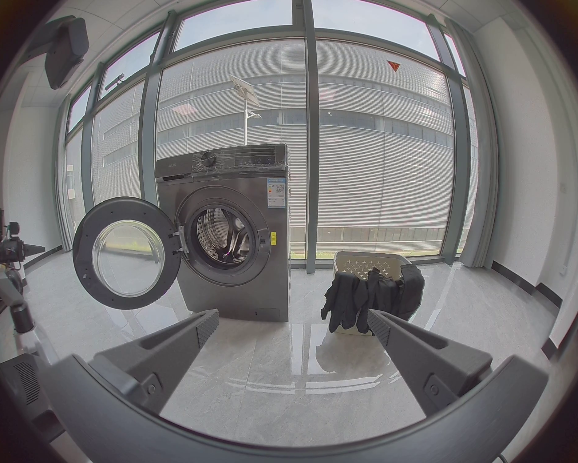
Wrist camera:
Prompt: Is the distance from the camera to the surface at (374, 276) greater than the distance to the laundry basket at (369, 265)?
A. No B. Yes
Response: A

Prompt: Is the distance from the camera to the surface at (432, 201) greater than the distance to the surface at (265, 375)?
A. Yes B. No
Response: A

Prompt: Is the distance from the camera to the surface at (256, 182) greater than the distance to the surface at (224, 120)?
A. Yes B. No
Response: B

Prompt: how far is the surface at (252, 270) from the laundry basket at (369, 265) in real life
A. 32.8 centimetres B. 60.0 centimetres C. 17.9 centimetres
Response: B

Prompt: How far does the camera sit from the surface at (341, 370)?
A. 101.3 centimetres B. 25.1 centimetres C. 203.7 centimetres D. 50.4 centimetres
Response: D

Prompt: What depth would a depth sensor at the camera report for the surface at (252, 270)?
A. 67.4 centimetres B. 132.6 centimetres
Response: A

